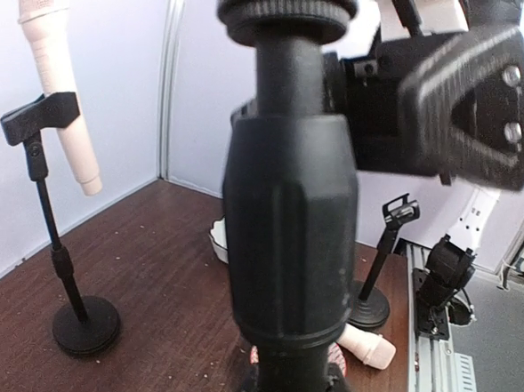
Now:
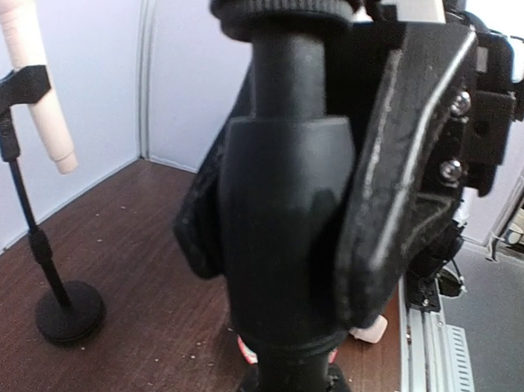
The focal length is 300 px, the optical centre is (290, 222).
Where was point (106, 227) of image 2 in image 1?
[125, 245]
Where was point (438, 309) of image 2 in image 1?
[446, 337]
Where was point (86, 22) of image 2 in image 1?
[111, 44]
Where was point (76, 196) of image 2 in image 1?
[95, 213]
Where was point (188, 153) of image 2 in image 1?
[206, 175]
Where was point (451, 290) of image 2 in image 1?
[461, 318]
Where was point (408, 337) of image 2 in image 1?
[416, 364]
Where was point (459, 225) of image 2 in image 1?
[472, 253]
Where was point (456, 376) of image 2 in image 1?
out of view
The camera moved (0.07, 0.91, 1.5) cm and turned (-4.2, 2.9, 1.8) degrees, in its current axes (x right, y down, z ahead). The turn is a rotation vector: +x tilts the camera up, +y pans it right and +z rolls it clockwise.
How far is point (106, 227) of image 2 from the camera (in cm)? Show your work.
Same point in image 1: (125, 245)
Lens distortion: too large to triangulate
Estimated depth ≈ 50.2 cm
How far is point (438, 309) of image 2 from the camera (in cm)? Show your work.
Same point in image 1: (446, 337)
Lens distortion: too large to triangulate
Estimated depth ≈ 47.5 cm
